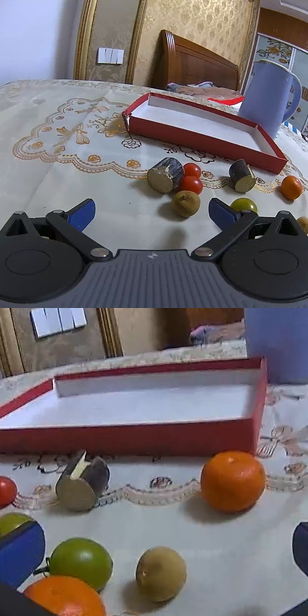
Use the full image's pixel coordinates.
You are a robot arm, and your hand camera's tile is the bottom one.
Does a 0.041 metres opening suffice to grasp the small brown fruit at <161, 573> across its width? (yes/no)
Yes
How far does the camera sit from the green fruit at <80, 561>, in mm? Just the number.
191
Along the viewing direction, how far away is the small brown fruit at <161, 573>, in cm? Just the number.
18.1
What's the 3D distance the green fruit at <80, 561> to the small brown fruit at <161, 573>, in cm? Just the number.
4.5
